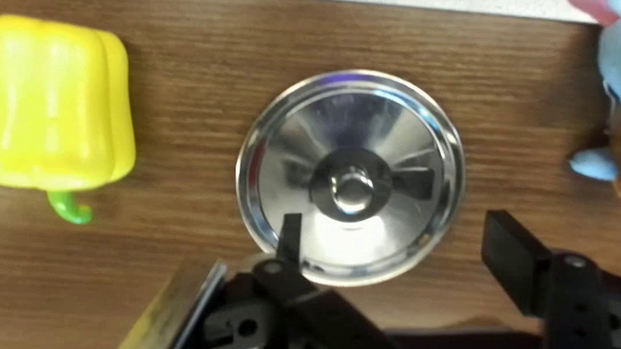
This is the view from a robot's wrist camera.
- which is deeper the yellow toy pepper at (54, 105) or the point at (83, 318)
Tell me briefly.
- My answer is the point at (83, 318).
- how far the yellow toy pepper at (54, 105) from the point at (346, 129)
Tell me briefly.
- About 113 mm.
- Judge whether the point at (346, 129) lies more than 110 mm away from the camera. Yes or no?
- Yes.
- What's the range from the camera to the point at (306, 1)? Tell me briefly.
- The camera is 178 mm from the point at (306, 1).
